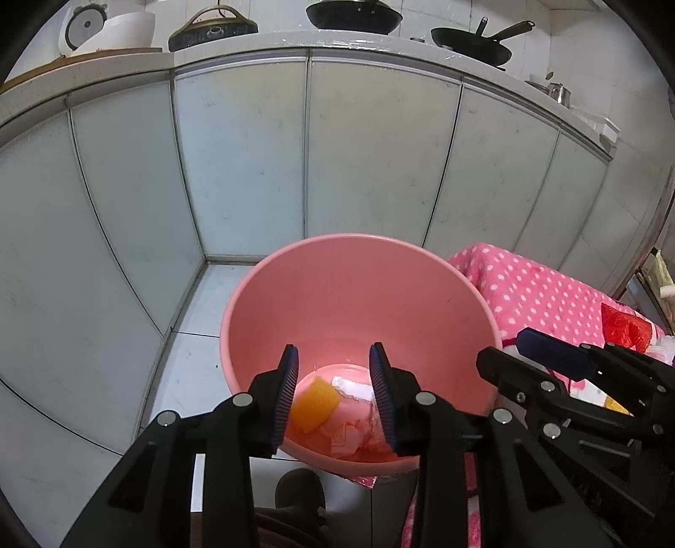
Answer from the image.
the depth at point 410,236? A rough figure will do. Roughly 0.82 m.
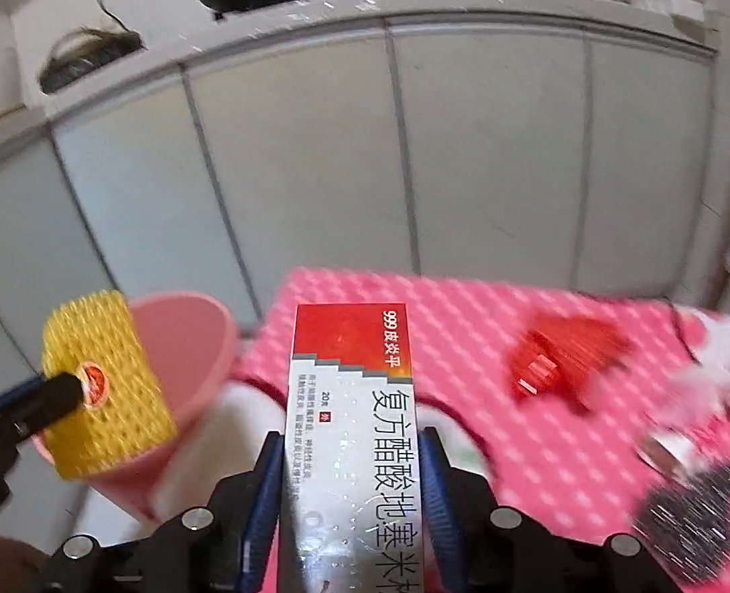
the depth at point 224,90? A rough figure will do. Roughly 0.70 m.
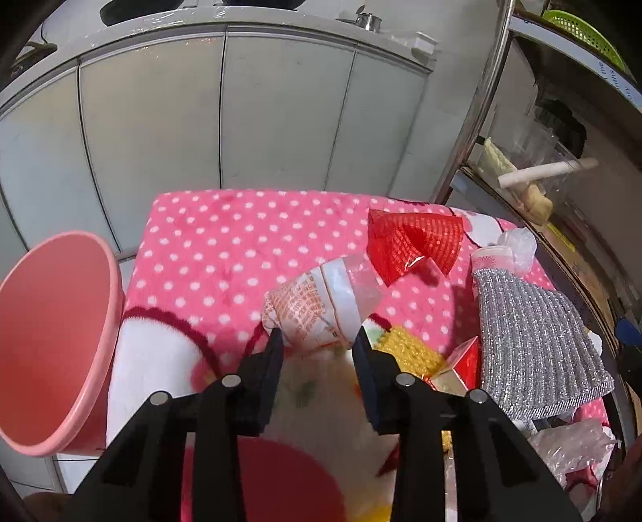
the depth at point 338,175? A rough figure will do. Roughly 0.91 m.
